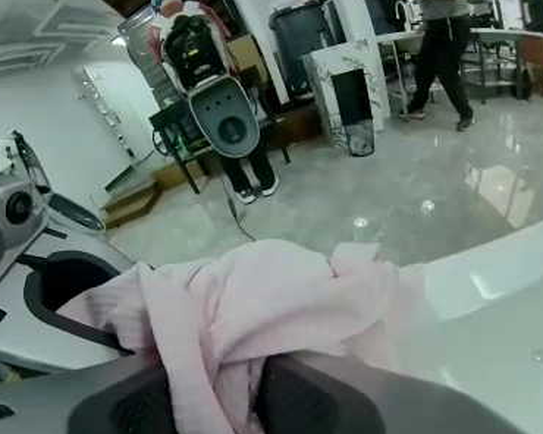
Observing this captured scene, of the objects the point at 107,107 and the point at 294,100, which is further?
the point at 107,107

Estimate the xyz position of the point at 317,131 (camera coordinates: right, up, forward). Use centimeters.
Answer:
(50.2, 90.6, 231.4)

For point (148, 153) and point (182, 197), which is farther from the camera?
point (148, 153)

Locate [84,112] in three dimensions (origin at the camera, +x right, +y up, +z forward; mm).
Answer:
(-2843, 1753, 2581)

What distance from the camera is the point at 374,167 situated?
150.0cm

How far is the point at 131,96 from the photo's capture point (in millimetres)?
3777

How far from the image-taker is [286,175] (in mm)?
1807

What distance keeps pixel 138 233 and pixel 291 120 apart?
1914mm

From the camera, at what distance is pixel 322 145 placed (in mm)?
2075

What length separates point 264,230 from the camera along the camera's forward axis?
4.306ft

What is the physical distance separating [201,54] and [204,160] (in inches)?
56.31

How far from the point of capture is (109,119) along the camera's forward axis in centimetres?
305.0

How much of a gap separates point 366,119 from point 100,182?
133.79 inches

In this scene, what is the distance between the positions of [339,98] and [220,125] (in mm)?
1071

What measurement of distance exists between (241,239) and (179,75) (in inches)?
39.65

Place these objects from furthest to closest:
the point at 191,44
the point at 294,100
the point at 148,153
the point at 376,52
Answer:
the point at 148,153 → the point at 294,100 → the point at 376,52 → the point at 191,44

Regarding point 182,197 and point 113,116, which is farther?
point 113,116

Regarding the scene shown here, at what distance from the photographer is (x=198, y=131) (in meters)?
2.415

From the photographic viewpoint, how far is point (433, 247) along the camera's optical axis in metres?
0.884

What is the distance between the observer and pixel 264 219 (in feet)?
4.630

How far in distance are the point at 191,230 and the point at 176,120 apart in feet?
3.160

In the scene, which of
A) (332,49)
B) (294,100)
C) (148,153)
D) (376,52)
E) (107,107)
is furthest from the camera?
(148,153)

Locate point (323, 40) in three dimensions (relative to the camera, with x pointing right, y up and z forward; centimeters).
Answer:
(51.1, 156.5, 172.9)
